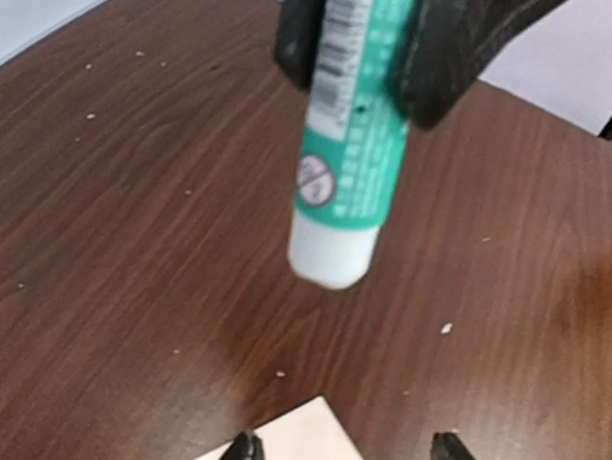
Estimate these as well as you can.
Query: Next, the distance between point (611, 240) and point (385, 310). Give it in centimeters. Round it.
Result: Estimated: 27cm.
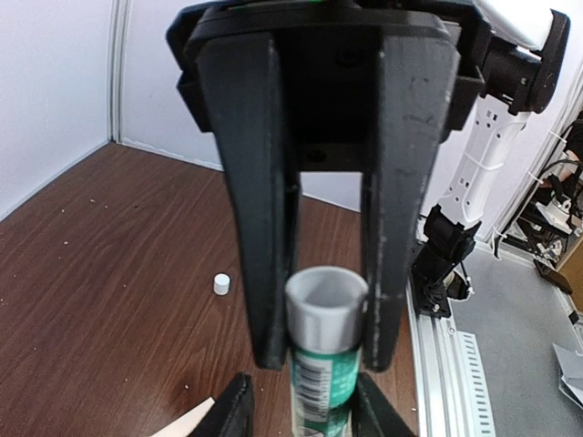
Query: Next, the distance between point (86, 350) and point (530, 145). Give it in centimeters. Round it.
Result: Estimated: 87cm.
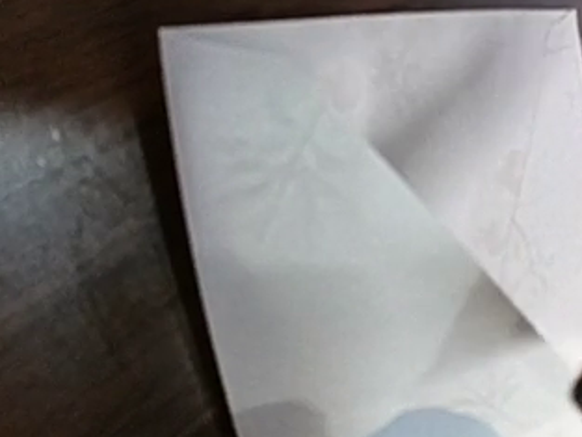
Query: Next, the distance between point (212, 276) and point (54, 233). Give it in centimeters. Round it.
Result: Estimated: 2cm.
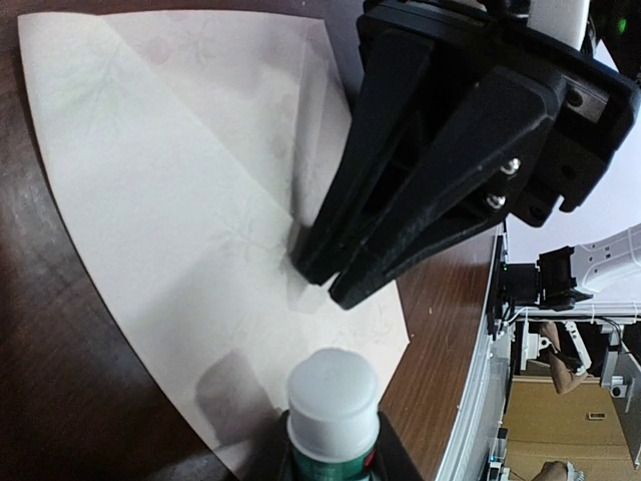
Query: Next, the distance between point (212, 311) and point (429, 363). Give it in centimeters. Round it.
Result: Estimated: 17cm.
